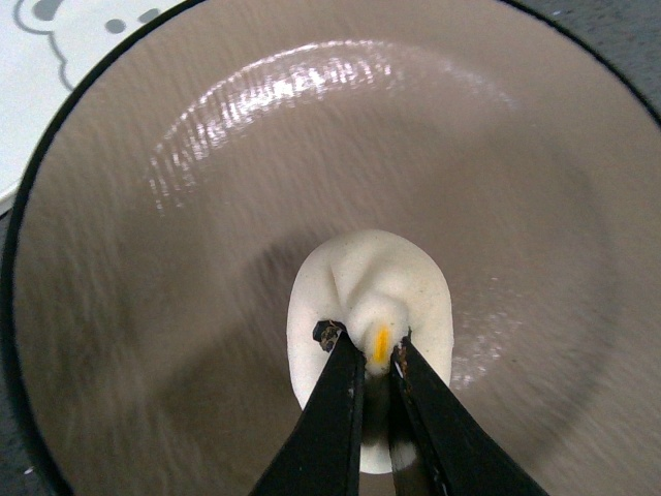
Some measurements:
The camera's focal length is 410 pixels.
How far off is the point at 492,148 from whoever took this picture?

Around 16.3 centimeters.

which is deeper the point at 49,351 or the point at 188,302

The point at 188,302.

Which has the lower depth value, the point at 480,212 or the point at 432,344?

The point at 432,344.

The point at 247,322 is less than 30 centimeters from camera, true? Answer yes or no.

Yes.

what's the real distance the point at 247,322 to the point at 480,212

Around 9.6 centimeters.

